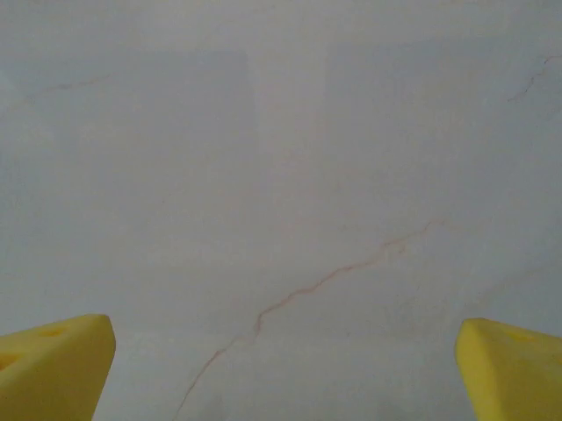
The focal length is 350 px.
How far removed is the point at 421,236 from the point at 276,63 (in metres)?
0.184

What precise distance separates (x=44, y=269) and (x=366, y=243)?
0.174 meters

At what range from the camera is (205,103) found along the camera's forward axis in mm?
258

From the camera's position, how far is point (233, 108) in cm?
25.3

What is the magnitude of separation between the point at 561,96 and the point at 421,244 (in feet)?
0.550

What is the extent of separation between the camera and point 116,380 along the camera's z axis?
150 millimetres

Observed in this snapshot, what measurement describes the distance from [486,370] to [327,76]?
23.4cm

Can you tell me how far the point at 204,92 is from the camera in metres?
0.266

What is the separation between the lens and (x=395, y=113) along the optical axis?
0.239 metres

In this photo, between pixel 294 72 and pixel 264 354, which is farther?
pixel 294 72

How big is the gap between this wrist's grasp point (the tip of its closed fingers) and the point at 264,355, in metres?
0.067

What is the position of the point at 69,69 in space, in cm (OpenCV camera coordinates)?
(-18.1, -12.2, 29.5)

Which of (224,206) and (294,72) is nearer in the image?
(224,206)

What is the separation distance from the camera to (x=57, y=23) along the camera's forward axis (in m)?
0.346

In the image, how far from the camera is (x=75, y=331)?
7.9cm

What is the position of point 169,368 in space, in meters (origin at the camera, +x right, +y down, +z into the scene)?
(-0.049, 0.070, 0.152)

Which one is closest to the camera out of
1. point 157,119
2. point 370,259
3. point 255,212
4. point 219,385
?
point 219,385

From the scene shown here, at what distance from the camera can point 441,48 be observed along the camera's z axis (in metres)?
0.280

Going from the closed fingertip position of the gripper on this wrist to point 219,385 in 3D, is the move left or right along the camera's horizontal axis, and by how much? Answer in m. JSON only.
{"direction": "left", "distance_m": 0.027}

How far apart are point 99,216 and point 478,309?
20.8 centimetres

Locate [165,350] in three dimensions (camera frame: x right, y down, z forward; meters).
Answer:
(-0.052, 0.064, 0.157)

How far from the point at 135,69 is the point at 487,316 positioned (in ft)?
0.999

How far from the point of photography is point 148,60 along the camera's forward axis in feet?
0.971

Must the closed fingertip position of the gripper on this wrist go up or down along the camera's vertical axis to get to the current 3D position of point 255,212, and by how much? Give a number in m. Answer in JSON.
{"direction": "up", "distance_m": 0.032}

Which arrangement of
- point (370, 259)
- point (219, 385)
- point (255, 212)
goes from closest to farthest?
point (219, 385) → point (370, 259) → point (255, 212)

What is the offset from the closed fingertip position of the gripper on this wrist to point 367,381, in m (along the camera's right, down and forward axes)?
(0.036, 0.039, 0.051)
